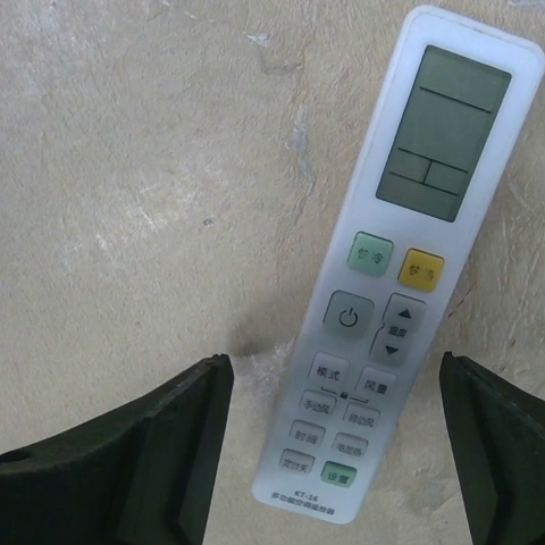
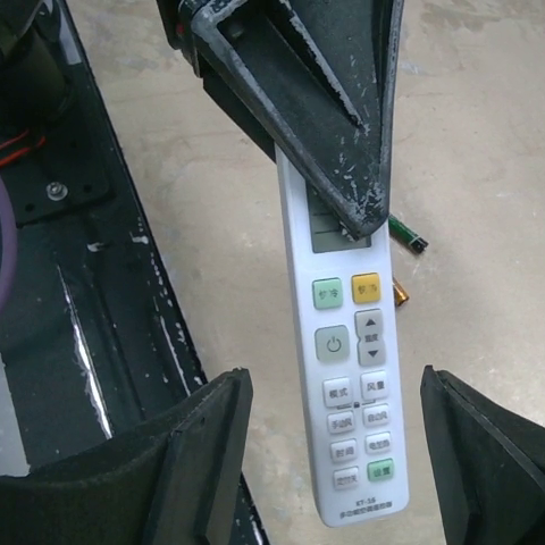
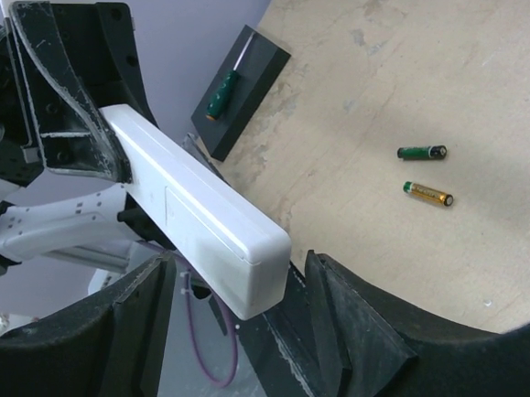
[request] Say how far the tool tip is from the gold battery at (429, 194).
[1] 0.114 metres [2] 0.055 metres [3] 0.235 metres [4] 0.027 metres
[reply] [3] 0.235 metres
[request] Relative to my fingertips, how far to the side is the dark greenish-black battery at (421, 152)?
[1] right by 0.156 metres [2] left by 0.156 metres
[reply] [1] right by 0.156 metres
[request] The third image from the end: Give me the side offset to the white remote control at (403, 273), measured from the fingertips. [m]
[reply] right by 0.018 metres
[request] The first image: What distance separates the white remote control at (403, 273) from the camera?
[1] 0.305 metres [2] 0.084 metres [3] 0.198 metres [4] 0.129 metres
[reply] [4] 0.129 metres
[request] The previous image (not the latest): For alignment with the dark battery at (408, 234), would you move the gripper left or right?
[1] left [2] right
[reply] [2] right
